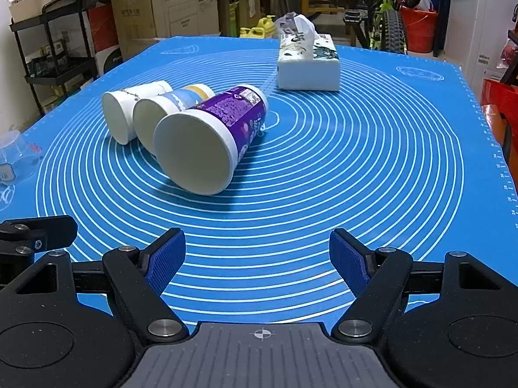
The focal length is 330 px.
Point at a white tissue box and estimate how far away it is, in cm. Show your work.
Position in the image: (305, 68)
Opposite edges: (277, 61), (339, 63)
Size in pixels = sqrt((339 - 277)^2 + (63 - 61)^2) = 62 px
True size: about 8.8 cm
Distance = focal length * true size / size in pixels = 330 * 8.8 / 62 = 46.8 cm
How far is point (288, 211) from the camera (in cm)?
28.0
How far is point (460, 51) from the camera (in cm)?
134.0
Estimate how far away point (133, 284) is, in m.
0.07
